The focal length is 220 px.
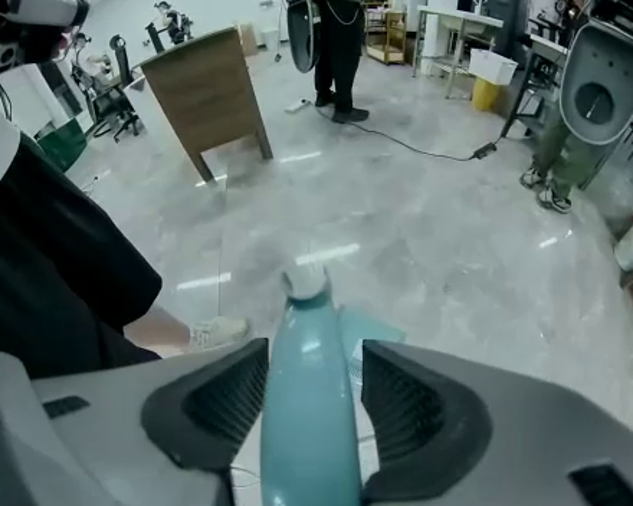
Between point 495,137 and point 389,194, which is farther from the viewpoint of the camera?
point 495,137

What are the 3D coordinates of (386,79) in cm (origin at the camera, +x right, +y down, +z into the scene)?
(81.7, -195.5, 196.4)

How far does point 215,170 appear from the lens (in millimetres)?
1353

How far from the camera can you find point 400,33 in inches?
80.15

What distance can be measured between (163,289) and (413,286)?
1.162 m

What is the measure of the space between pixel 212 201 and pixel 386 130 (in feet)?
4.334

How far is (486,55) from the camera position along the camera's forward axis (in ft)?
3.606

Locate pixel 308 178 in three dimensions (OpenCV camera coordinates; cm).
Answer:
(-4.6, -43.3, 122.0)

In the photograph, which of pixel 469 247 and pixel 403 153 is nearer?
pixel 469 247

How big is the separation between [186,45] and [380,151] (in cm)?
123.6

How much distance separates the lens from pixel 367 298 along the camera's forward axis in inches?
34.11

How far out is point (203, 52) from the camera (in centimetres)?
66.3

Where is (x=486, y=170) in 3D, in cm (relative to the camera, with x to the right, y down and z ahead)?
(111.6, -50.9, 114.2)

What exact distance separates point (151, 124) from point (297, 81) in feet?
5.546

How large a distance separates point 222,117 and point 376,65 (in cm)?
260.2

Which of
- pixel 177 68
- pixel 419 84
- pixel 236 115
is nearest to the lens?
pixel 177 68

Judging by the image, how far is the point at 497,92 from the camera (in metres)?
1.378

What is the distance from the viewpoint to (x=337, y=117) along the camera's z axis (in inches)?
59.42

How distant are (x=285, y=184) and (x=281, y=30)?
16.477 ft

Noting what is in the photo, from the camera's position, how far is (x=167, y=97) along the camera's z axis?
2.515 ft

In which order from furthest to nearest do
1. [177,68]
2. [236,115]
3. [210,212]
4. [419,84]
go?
[419,84] > [210,212] > [236,115] > [177,68]

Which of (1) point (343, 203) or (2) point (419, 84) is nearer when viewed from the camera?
(1) point (343, 203)

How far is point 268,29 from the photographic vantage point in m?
3.209
